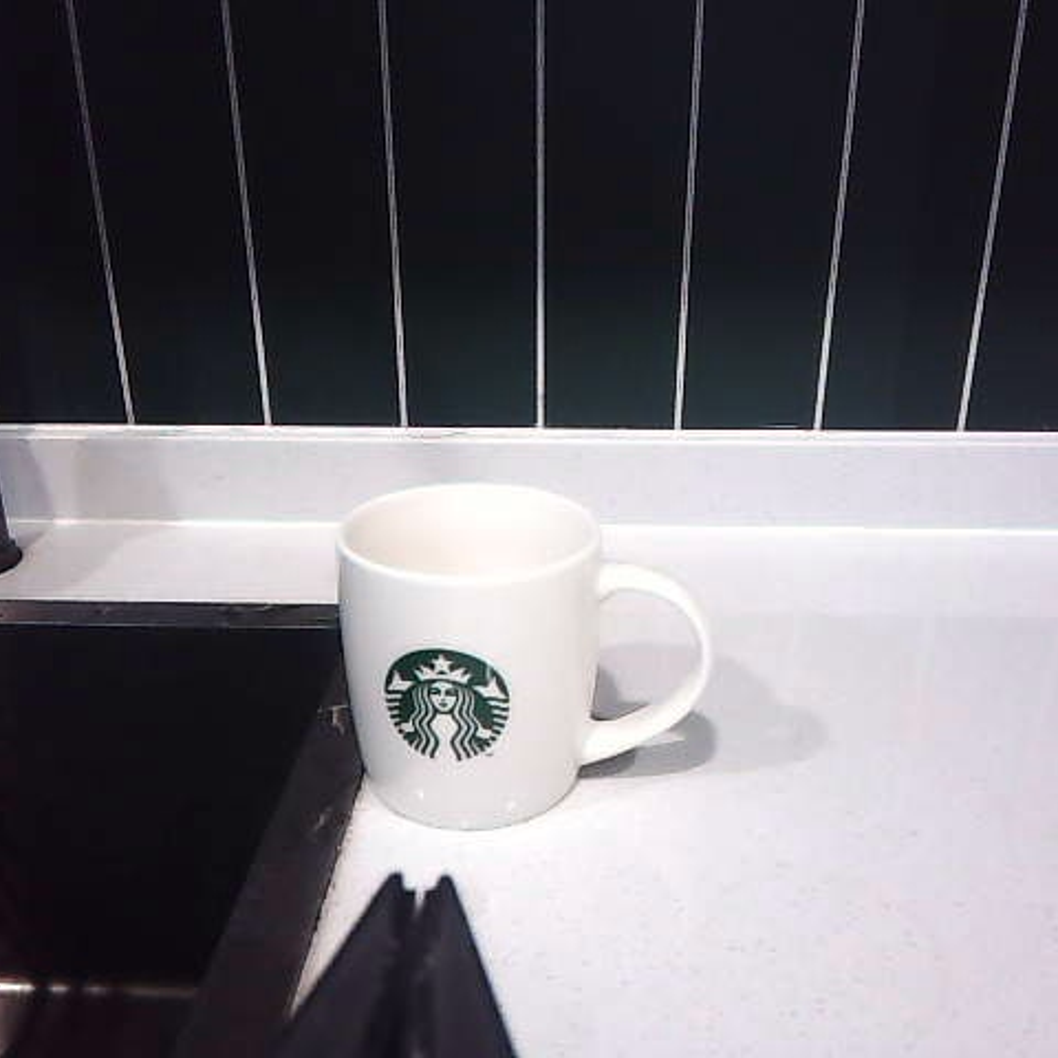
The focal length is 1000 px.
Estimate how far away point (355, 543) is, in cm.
31.6
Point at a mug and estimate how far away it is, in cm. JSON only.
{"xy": [470, 653], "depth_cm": 29.1}
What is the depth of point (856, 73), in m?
0.50
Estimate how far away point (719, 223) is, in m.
0.52
